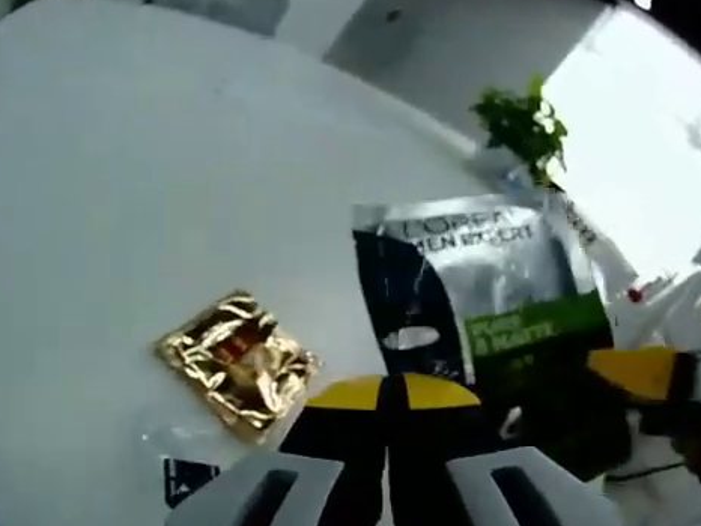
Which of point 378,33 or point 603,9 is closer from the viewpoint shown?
point 603,9

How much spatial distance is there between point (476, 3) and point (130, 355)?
9.972ft

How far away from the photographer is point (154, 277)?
0.474ft

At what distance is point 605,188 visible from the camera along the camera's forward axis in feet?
5.349

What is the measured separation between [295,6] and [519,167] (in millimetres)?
2195

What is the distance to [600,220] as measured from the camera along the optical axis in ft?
5.552

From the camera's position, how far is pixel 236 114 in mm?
317

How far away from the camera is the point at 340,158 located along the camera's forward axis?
0.381 meters

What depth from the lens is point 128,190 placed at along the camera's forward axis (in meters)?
0.167

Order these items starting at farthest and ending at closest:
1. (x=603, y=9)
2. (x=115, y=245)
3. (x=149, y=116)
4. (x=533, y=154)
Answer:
(x=603, y=9) > (x=533, y=154) > (x=149, y=116) > (x=115, y=245)

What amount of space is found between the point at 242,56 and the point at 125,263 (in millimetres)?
549

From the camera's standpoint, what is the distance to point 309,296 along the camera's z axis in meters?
0.199

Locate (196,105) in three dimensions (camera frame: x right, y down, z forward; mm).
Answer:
(-170, -162, 283)

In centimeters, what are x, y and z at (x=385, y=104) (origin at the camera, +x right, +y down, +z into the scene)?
(10.3, -49.2, 90.3)

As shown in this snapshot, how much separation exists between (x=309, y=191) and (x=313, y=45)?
8.905ft

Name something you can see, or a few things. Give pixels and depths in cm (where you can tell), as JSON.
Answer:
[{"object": "sachet", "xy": [479, 290]}, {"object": "white table", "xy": [95, 170]}, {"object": "gold foil packet", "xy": [238, 361], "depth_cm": 14.2}, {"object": "green plant", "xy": [524, 128], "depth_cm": 81.4}]

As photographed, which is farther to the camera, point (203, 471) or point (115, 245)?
point (115, 245)

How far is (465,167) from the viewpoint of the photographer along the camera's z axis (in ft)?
2.777
